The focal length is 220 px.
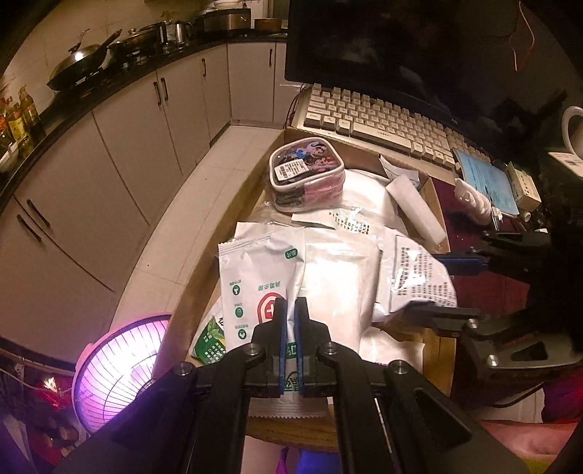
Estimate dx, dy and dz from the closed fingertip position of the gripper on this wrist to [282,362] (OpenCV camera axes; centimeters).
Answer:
(-0.3, 0.9, -5.6)

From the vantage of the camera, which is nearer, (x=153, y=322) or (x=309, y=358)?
(x=309, y=358)

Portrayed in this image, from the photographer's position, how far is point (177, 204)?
1152mm

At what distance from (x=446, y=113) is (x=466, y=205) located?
0.249m

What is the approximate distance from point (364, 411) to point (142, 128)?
3.606ft

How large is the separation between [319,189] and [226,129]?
176.7 cm

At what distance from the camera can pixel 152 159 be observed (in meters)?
0.870

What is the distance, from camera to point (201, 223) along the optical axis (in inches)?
43.46

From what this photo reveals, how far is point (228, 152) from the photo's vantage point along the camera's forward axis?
1.428 meters

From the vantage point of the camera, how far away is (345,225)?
19.3 centimetres

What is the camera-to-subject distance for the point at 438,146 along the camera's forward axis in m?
0.322

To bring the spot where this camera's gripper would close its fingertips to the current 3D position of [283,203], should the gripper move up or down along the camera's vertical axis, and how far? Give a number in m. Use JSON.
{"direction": "up", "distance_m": 0.071}

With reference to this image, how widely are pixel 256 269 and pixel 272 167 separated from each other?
113mm

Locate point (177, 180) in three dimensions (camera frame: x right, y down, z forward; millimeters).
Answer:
(-664, -377, 1149)

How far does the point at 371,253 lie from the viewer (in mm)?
169

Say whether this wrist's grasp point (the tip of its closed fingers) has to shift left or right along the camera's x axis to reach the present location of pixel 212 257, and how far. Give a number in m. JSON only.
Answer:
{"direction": "left", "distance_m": 0.059}

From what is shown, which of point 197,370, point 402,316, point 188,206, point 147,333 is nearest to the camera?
point 197,370

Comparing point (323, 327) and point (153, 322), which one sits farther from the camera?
point (153, 322)

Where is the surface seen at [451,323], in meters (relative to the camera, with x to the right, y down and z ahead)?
(0.096, 0.047, 0.103)

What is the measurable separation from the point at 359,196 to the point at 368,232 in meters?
0.039

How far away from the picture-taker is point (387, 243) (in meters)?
0.153

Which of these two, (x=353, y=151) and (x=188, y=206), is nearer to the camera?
(x=353, y=151)

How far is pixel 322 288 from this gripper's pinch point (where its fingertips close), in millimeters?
33

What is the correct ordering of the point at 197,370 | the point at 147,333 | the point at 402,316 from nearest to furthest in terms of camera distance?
1. the point at 197,370
2. the point at 402,316
3. the point at 147,333

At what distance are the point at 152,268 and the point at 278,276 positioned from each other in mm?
1047

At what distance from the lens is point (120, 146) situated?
0.634m

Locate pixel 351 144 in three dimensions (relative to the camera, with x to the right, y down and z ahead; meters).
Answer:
(0.076, -0.128, 0.255)
